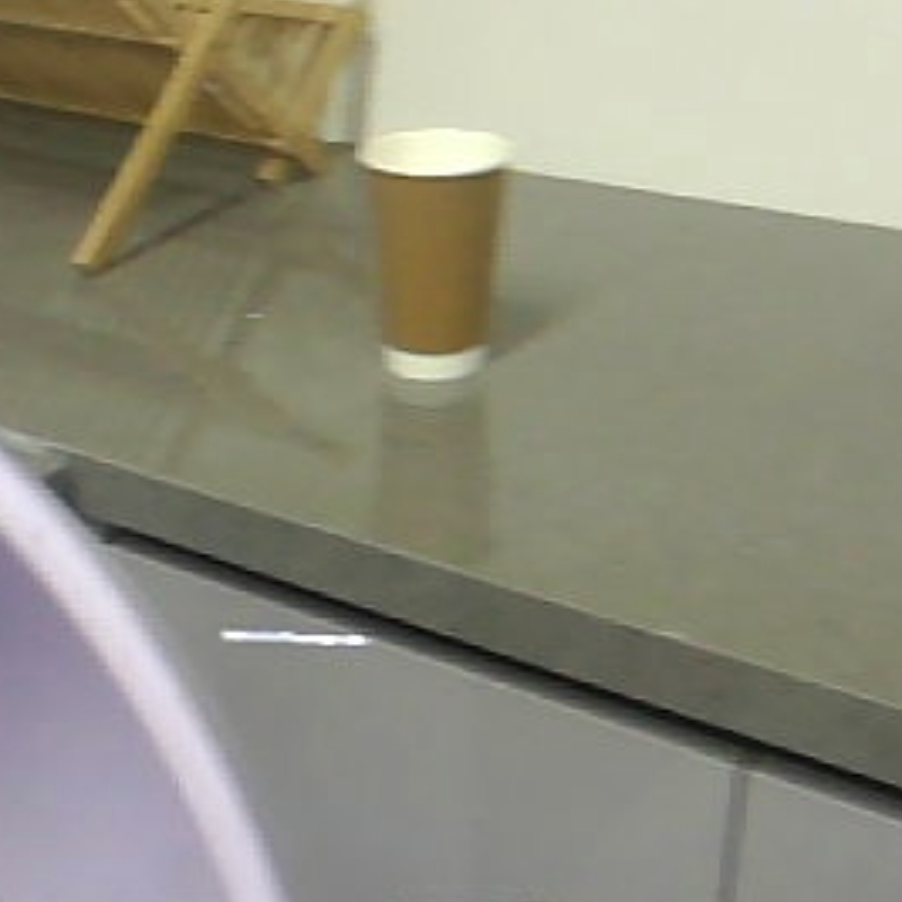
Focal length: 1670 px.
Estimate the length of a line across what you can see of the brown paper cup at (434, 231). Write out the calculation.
True span: about 15.4 cm
Edges: (434, 130), (434, 380)
Span in pixels = 380 - 130 = 250 px
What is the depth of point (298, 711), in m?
0.937
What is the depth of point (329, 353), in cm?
105.2
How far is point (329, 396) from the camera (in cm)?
99.3
